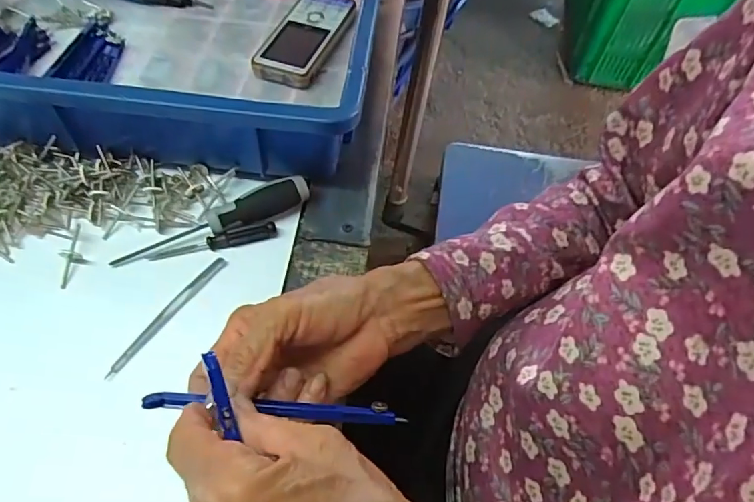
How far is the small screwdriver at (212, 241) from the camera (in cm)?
36.4
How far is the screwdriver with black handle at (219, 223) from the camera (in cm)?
36.5
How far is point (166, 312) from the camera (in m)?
0.333
